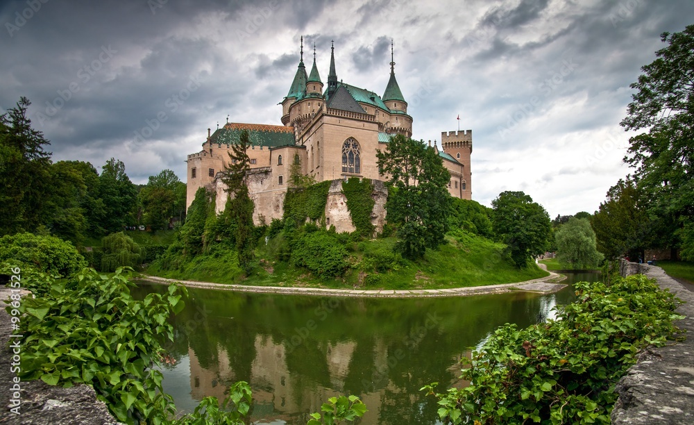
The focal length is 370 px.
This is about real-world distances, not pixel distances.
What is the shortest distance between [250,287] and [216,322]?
41.0 ft

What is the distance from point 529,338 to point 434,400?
17.2 feet

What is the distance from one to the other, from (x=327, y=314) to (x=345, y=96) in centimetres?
2746

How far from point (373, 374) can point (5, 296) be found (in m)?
9.24

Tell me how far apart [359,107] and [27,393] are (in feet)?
132

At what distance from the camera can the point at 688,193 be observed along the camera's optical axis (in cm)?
1257

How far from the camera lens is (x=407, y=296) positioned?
26.0 m

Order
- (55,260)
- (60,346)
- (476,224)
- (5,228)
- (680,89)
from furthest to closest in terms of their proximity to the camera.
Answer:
(476,224) > (5,228) > (680,89) > (55,260) > (60,346)

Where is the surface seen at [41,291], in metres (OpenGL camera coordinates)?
(-4.80, -1.24, -5.80)

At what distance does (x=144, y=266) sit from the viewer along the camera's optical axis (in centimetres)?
4406

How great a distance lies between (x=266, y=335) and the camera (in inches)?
623

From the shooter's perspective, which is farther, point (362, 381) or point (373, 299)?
point (373, 299)

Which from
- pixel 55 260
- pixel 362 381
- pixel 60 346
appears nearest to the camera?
pixel 60 346

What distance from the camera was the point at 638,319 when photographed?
13.7 ft

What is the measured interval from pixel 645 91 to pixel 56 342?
66.5 ft

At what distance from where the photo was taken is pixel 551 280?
35031 millimetres

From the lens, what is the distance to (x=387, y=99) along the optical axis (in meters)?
55.0

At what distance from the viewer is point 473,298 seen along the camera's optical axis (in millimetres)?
25688

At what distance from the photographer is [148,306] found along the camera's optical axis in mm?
3691

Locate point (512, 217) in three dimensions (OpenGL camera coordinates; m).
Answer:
(16.15, -0.51, -35.94)

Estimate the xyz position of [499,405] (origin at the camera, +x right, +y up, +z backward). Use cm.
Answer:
(179, -226, -433)

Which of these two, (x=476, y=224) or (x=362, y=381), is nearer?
(x=362, y=381)

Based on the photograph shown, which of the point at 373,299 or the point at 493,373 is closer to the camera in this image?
the point at 493,373
